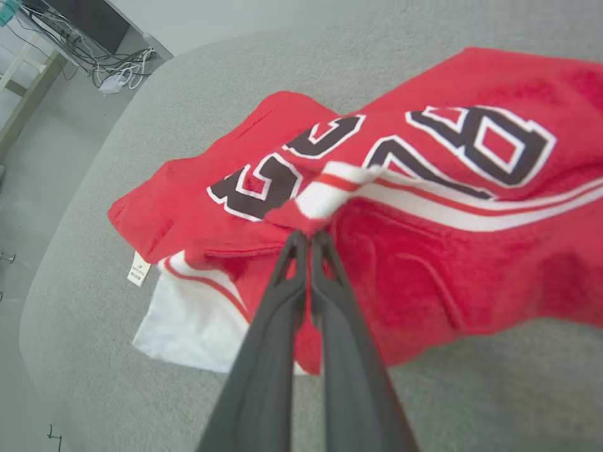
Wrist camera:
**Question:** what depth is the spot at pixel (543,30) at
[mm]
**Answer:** 184 mm or so.

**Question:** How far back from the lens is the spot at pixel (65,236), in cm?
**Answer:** Somewhere near 41.5 cm.

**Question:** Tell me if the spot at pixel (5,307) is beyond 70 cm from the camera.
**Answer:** Yep.

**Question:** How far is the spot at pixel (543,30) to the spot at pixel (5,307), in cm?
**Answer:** It's about 199.9 cm.

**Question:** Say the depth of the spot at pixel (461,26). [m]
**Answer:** It's 0.219 m away.

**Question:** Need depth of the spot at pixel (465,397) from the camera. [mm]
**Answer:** The camera is 131 mm from the spot at pixel (465,397).

